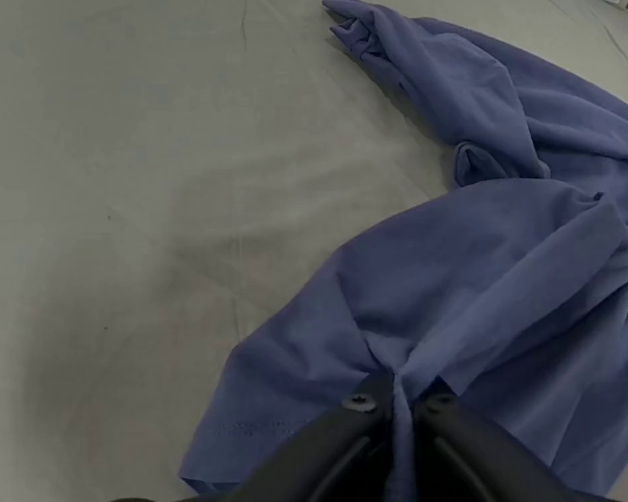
further back: the point at (x=111, y=110) or the point at (x=483, y=220) ... the point at (x=111, y=110)
shallower of the point at (x=591, y=23) and the point at (x=606, y=83) ... the point at (x=606, y=83)
depth at the point at (x=476, y=247) ... 15.9 cm
the point at (x=383, y=270) depth (from camera) ... 15.8 cm
the point at (x=547, y=57) range from camera ... 34.3 cm
